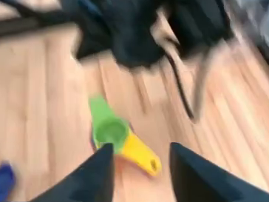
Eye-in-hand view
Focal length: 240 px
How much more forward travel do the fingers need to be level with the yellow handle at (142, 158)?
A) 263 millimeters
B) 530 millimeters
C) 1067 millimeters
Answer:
A
